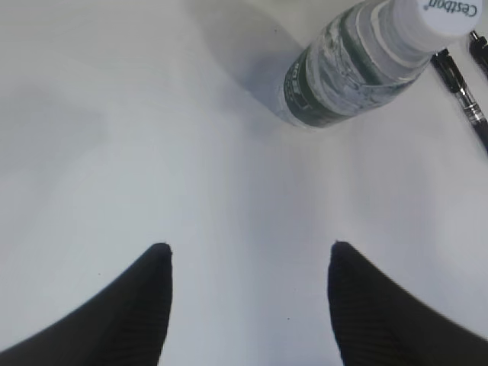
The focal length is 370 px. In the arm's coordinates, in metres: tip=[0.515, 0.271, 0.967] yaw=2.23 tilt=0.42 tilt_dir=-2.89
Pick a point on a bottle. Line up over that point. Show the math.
Bottle: pixel (378, 46)
Where the gripper would land: (207, 213)
Error right in the image ≈ 0.067 m
Error up in the image ≈ 0.092 m
Image right, in the arm's axes = (cos(yaw), sin(yaw)) = (cos(2.23), sin(2.23)) = (-0.612, 0.790)
Image up, in the arm's axes = (-sin(yaw), cos(yaw)) = (-0.790, -0.612)
Move = error right × image right + error up × image up = 0.067 × (-0.612, 0.790) + 0.092 × (-0.790, -0.612) = (-0.114, -0.003) m
New position = tip + move = (0.515, 0.271) + (-0.114, -0.003) = (0.401, 0.268) m
Length of the move = √((-0.114)² + (-0.003)²) = 0.114 m
Lined up before the move (within 0.02 m)? 0.114 ≥ 0.02, so no
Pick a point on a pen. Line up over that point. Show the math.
Pen: pixel (443, 61)
Where the gripper would land: (207, 213)
Error right in the image ≈ 0.207 m
Error up in the image ≈ 0.135 m
Image right, in the arm's axes = (cos(yaw), sin(yaw)) = (cos(2.23), sin(2.23)) = (-0.612, 0.790)
Image up, in the arm's axes = (-sin(yaw), cos(yaw)) = (-0.790, -0.612)
Move = error right × image right + error up × image up = 0.207 × (-0.612, 0.790) + 0.135 × (-0.790, -0.612) = (-0.233, 0.081) m
New position = tip + move = (0.515, 0.271) + (-0.233, 0.081) = (0.282, 0.352) m
Length of the move = √((-0.233)² + 0.081²) = 0.247 m
Lined up before the move (within 0.02 m)? 0.247 ≥ 0.02, so no
